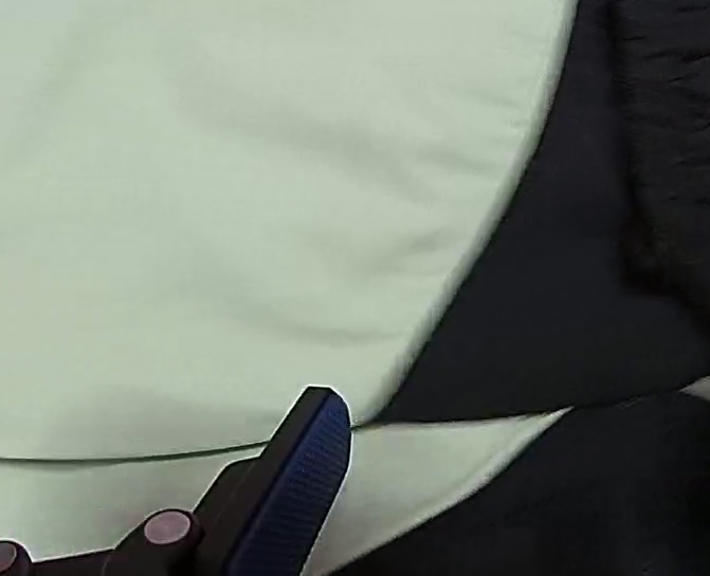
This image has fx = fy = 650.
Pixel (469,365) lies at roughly 18.0 centimetres from the camera.
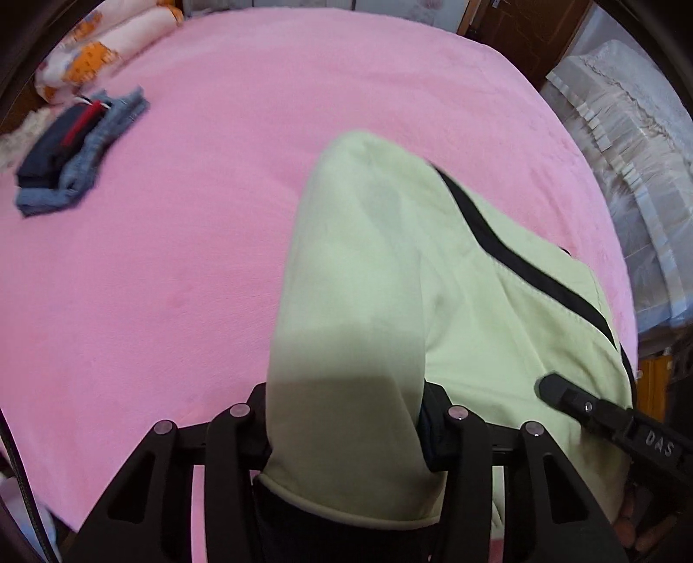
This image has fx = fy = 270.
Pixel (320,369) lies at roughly 8.3 centimetres from the camera.
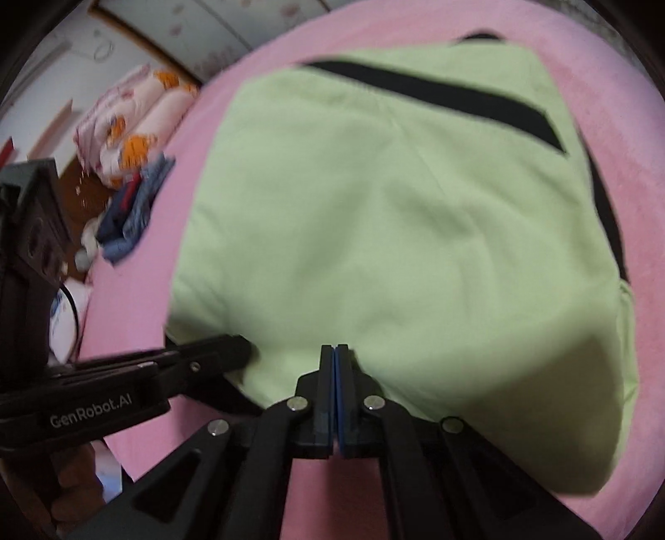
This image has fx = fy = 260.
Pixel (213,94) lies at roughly 81.5 centimetres from the camera.
